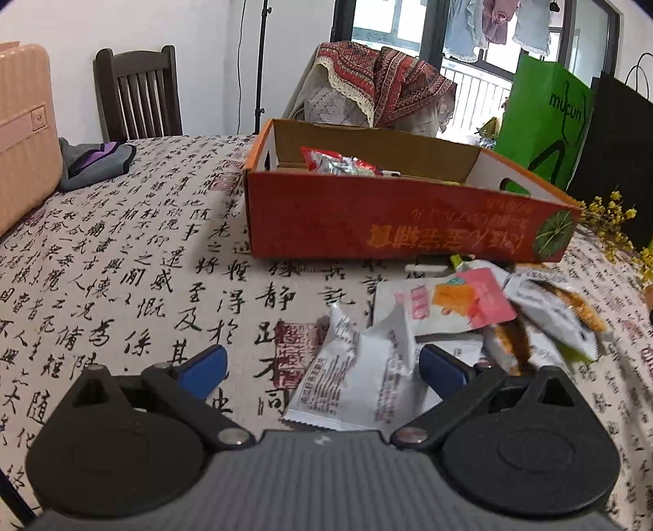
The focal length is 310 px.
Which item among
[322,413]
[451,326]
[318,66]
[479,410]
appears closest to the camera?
[479,410]

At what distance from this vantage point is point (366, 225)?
218mm

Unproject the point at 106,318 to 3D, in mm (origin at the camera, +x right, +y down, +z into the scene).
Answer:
(-152, 32, 172)

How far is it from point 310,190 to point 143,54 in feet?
2.913

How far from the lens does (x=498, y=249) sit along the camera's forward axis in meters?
0.247

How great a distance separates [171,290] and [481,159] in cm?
45.1

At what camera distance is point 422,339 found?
0.174 m

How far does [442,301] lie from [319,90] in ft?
3.230

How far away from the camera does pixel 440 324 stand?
6.83 inches

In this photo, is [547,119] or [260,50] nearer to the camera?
[547,119]

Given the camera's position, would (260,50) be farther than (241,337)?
Yes

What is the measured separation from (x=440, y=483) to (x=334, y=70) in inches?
44.13

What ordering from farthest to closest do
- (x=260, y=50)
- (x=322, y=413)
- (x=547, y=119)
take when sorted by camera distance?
(x=260, y=50) → (x=547, y=119) → (x=322, y=413)

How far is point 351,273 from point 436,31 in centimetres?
196.8

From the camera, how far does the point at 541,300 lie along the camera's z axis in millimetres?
172

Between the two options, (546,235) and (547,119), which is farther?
(547,119)

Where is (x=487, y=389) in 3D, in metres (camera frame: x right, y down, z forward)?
(0.048, 0.034, 0.076)

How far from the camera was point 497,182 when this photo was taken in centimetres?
37.1

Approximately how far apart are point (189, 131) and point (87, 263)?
46.34 inches

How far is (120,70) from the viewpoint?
0.522 m

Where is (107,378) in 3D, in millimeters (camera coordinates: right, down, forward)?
(-67, 33, 73)

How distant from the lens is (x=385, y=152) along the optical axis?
15.87 inches

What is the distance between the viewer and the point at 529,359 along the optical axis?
13.7 centimetres
